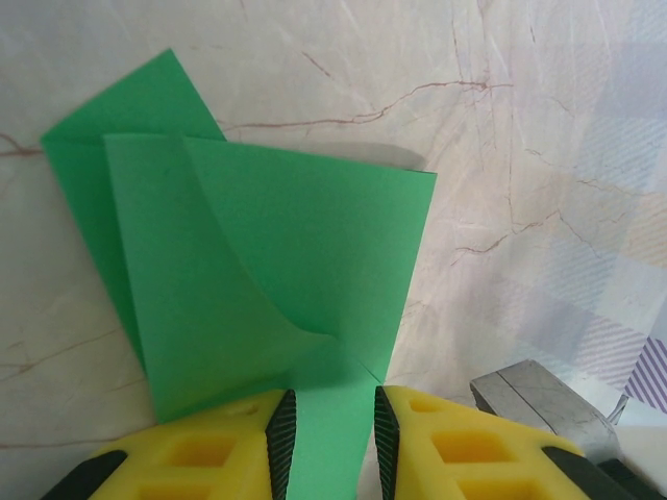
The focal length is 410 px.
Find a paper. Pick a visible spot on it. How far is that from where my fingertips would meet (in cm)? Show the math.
Where the fingertips would meet: pixel (331, 406), depth ≈ 9.3 cm
Paper: pixel (255, 265), depth ≈ 7.3 cm
Ahead = object depth - fingertip depth = 7.3 - 9.3 = -2.0 cm
Right of the fingertips ≈ -1.4 cm
Down from the fingertips ≈ -3.3 cm
Total distance = √(ahead² + right² + down²) = √((-2.0)² + (-1.4)² + (-3.3)²) = 4.1 cm
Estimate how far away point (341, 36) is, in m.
0.070
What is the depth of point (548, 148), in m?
0.137
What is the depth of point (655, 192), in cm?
25.5
